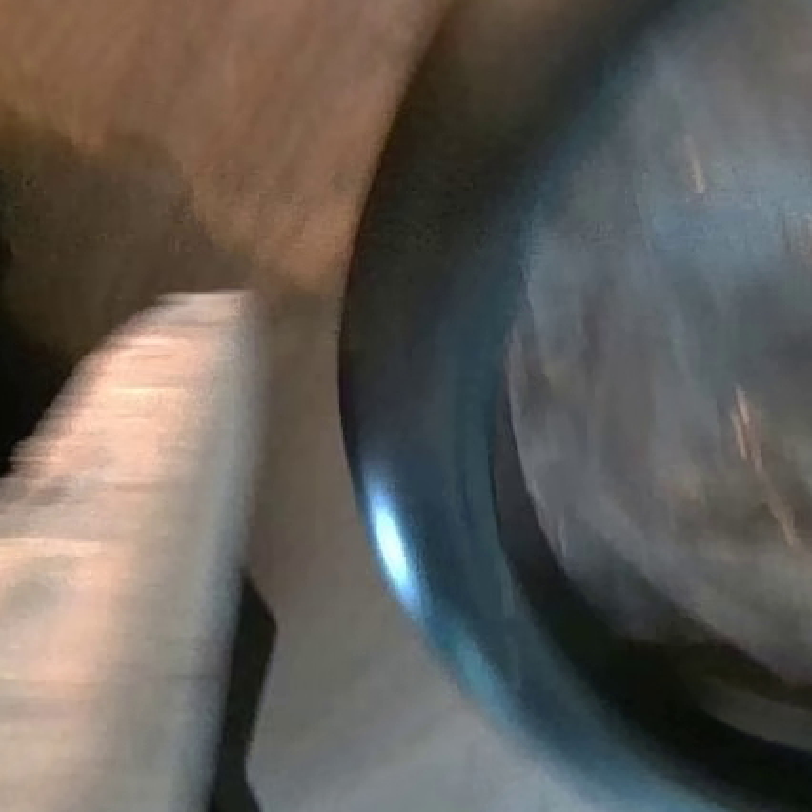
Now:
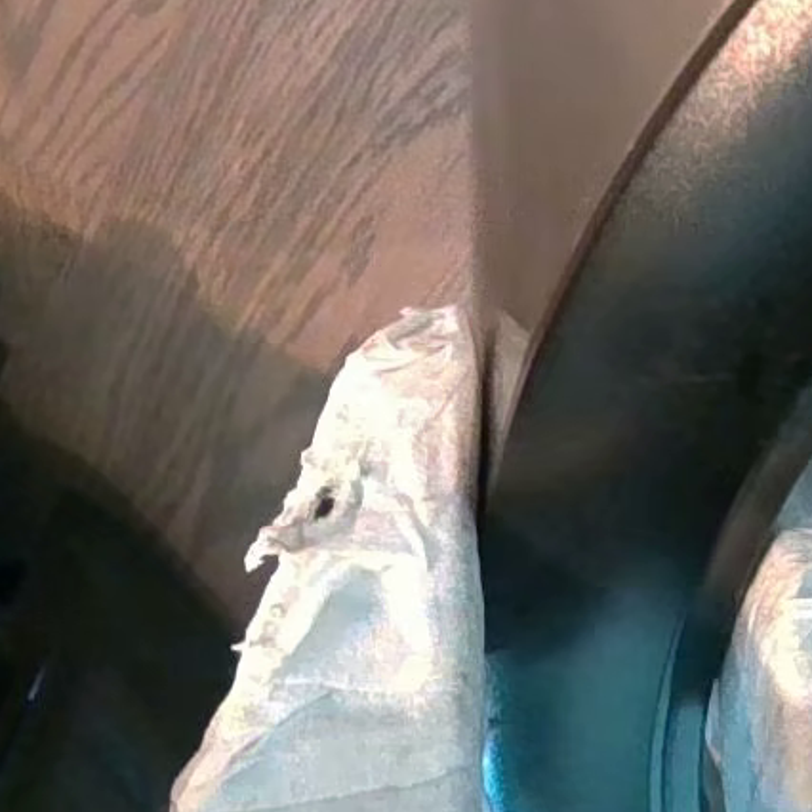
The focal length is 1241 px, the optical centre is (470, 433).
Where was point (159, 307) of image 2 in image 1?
[155, 219]
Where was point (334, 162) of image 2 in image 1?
[323, 81]
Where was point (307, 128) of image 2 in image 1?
[299, 47]
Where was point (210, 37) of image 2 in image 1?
out of view
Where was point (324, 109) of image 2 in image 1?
[315, 29]
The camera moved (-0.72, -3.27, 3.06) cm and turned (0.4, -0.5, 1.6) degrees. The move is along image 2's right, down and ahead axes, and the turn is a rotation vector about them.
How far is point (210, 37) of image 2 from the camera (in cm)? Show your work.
In image 1: out of view, so can't triangulate
Depth by eye ≈ 41.5 cm
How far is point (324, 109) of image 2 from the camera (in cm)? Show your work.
In image 1: (315, 29)
Lens distortion: small
Corrected for the turn = (315, 29) rotated by (-0.4, 0.5, -1.6) degrees = (315, 43)
Parallax in y = 43 − 109 = -66 px
Pixels from centre = 43 − 433 = -390 px
Depth = (focal length × move down − pixels from centre × move ahead) / parallax = (1241 × (-3.27) − (-390) × 3.06) / (-66) = (-4058.07 − (-1193.4)) / (-66) = -2864.67 / (-66) = 43.4 cm
